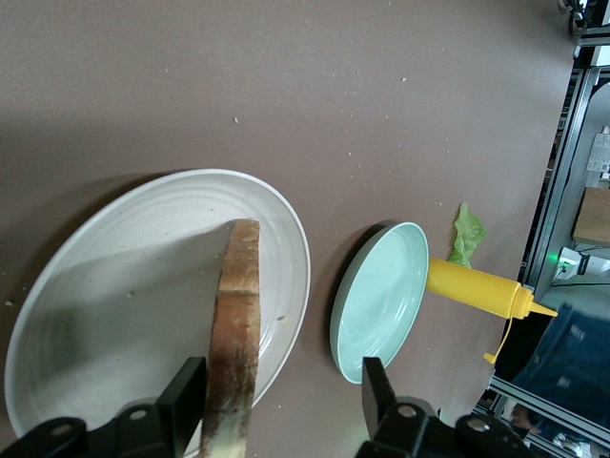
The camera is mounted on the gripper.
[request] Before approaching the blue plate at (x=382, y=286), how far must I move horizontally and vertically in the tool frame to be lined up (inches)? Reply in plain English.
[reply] In the gripper frame, pointing the fingers straight at the blue plate at (x=382, y=286) calls for a shift of 4.1 in right and 1.3 in down.
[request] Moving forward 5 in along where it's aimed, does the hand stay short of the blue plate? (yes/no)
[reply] Yes
